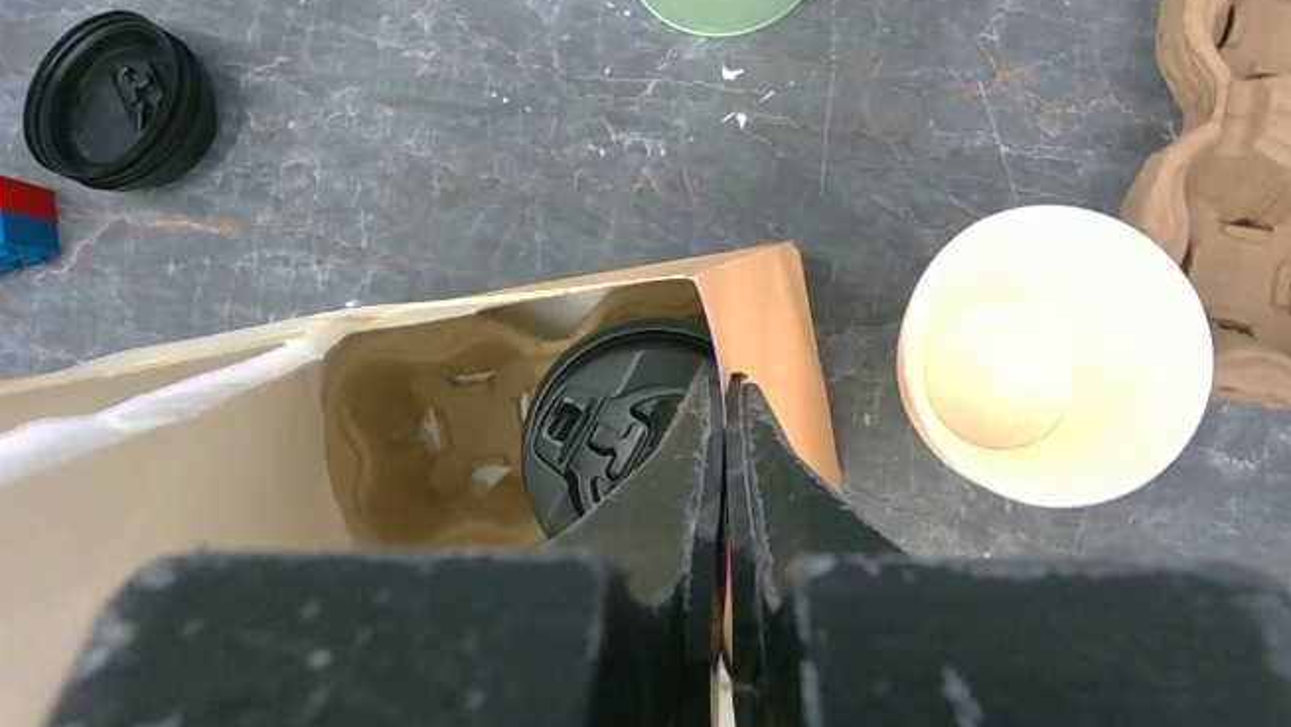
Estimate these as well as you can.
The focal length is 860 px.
Operator: Can the hand, opened 4 centimeters, get around the lid at pixel 121,105? Write 1 for yes and 0 for no.
Robot: 0
